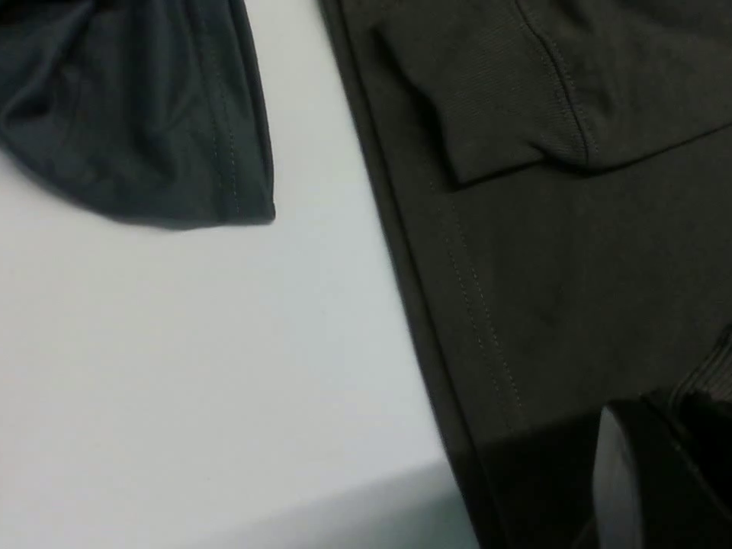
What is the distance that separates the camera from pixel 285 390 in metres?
0.250

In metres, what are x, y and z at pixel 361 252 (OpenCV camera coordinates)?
(-0.002, -0.008, 0.260)

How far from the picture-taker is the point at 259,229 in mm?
261

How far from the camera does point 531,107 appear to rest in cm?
26.0

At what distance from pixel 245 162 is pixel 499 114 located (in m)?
0.097

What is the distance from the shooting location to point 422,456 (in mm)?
245

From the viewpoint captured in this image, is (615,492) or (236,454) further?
(236,454)

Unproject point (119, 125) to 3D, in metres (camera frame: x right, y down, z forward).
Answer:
(-0.091, -0.055, 0.262)

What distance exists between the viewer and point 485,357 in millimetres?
250

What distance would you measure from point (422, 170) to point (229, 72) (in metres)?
0.081

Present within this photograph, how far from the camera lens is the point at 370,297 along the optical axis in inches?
10.09

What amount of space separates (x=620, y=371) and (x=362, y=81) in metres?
0.147

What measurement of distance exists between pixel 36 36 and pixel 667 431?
9.93 inches

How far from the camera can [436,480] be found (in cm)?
24.4

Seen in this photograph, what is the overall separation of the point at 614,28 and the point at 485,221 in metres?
0.095

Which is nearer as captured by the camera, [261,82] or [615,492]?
[615,492]

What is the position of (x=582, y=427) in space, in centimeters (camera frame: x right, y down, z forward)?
(7.9, 5.6, 24.5)

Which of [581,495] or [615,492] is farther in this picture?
[581,495]

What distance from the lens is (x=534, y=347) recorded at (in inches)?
9.86

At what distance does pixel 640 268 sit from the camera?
25.6 centimetres
